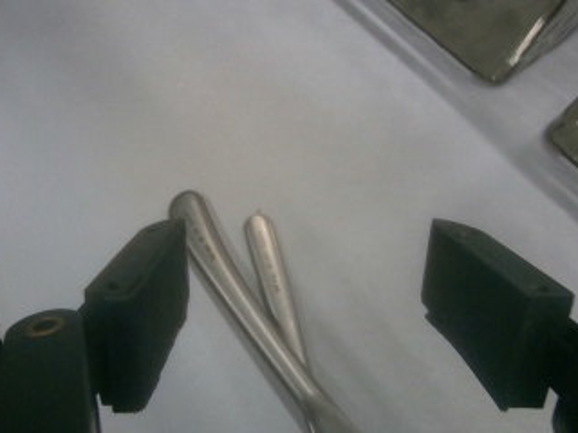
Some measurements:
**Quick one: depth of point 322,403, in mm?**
about 155 millimetres

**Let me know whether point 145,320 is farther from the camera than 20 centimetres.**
no

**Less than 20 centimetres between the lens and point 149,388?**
yes

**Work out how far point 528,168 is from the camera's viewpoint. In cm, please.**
about 19.6 centimetres

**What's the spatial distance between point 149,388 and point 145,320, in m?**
about 0.014 metres

